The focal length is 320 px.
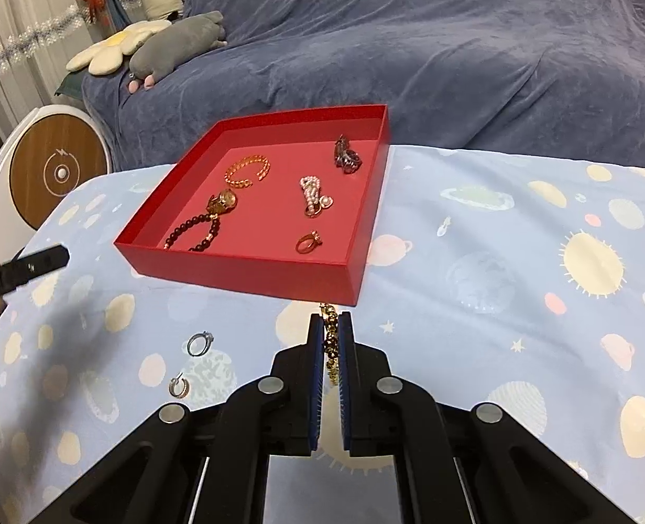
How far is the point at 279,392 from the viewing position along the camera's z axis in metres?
0.075

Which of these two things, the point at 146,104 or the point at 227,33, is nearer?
the point at 146,104

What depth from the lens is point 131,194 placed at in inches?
17.15

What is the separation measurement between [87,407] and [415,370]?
28.4 centimetres

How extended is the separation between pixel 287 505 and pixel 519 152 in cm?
82.3

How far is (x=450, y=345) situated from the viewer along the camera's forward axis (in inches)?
7.98

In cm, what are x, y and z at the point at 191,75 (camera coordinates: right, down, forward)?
(-44.2, -61.0, 87.6)

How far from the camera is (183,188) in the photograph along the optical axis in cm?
37.0

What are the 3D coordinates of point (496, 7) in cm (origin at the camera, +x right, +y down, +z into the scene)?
(57.8, -82.9, 69.6)

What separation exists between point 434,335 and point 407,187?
159mm

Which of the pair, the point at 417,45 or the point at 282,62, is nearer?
the point at 417,45

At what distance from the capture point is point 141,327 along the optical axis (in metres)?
0.266

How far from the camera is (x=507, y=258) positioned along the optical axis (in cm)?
22.9

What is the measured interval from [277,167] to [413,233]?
202mm

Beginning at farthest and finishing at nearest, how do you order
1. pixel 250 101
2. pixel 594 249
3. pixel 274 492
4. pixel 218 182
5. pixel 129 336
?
pixel 250 101 > pixel 218 182 > pixel 129 336 > pixel 594 249 > pixel 274 492

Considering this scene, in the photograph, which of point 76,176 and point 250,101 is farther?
point 76,176

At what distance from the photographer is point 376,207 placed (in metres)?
0.291

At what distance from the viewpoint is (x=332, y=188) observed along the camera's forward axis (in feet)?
1.103

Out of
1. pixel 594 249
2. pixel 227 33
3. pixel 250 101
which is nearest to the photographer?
pixel 594 249

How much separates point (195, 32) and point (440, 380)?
1.368m

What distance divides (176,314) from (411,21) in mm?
1039

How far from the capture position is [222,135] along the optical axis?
42.7 centimetres

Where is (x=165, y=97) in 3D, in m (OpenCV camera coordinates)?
(-0.537, -0.544, 0.891)
